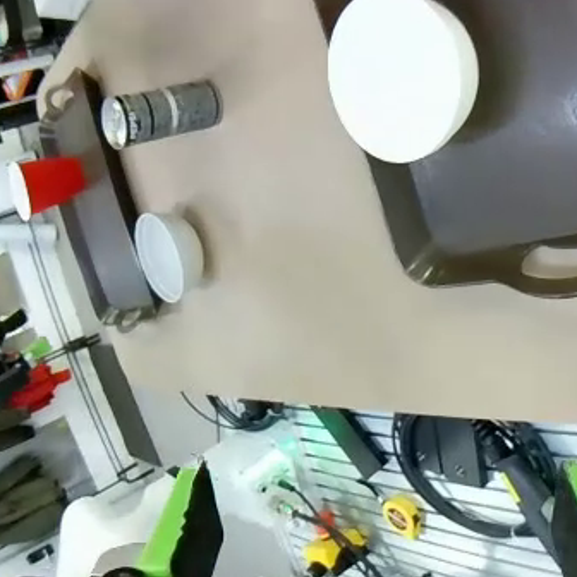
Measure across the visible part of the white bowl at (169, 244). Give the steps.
Real span ~ 9.7 cm
Opposite edges: (160, 216), (182, 295)
Span in pixels = sqrt((182 - 160)**2 + (295 - 216)**2) = 82 px
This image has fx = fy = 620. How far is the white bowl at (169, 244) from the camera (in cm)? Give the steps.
Distance from the camera = focal length * real span / span in pixels = 620 * 9.7 / 82 = 73.3 cm
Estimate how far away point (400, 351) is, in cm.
55.3
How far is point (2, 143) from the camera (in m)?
3.800
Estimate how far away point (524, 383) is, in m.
0.467
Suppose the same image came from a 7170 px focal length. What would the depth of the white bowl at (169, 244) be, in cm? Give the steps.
Distance from the camera = focal length * real span / span in pixels = 7170 * 9.7 / 82 = 848.2 cm
